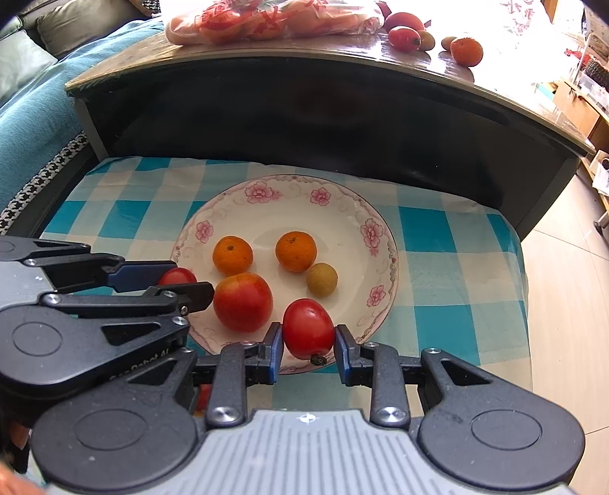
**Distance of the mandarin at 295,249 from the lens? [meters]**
Close to 0.220 meters.

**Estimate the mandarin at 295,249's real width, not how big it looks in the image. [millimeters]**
Looks like 32 millimeters.

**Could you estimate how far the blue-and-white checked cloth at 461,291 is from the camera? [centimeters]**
About 22.8 centimeters.

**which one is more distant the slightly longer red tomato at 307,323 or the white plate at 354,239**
It would be the white plate.

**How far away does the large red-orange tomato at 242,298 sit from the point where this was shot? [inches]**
That's 7.3 inches.

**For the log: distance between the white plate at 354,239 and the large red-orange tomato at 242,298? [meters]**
Estimated: 0.114 meters.

